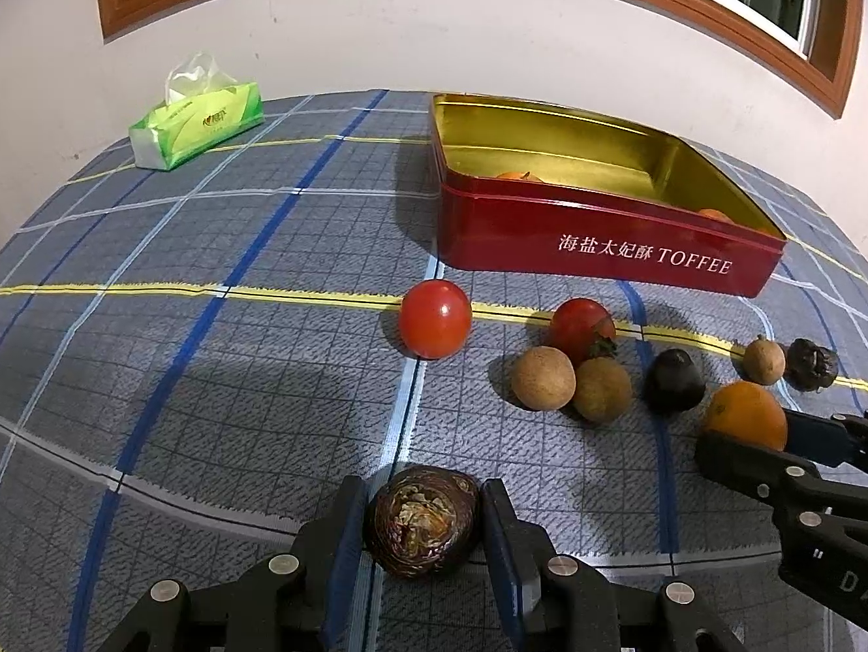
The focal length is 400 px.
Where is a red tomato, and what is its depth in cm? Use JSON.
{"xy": [436, 319], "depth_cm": 14.5}
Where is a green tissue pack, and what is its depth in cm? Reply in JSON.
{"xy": [197, 125], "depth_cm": 29.2}
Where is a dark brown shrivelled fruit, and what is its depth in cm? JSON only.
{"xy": [422, 522], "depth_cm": 10.2}
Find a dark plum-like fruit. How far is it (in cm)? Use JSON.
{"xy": [674, 379], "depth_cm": 13.9}
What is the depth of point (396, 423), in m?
0.145
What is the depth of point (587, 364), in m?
0.140
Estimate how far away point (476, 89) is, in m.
0.530
